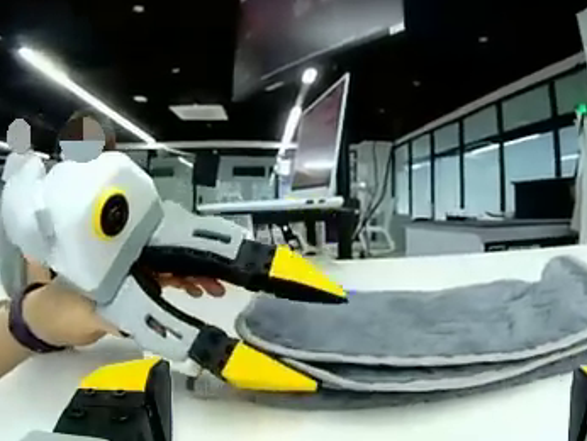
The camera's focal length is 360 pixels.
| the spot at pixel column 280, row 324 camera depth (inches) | 9.2 |
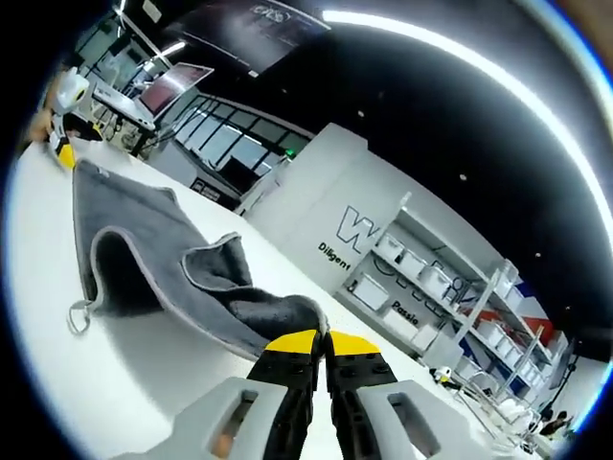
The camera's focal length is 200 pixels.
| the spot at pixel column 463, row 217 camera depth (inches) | 100.4 |
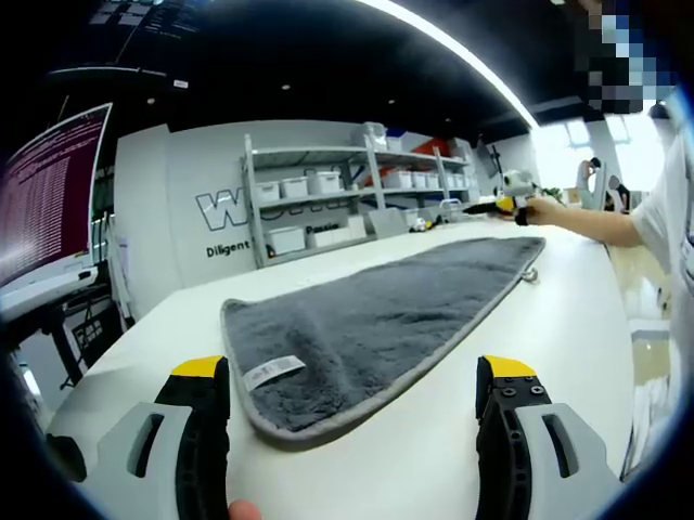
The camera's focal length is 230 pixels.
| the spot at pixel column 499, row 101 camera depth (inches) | 112.6 |
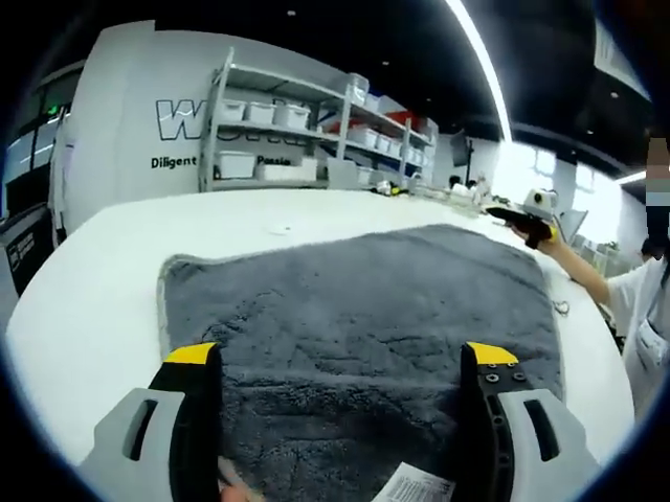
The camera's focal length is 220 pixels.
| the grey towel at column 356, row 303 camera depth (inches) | 7.2 |
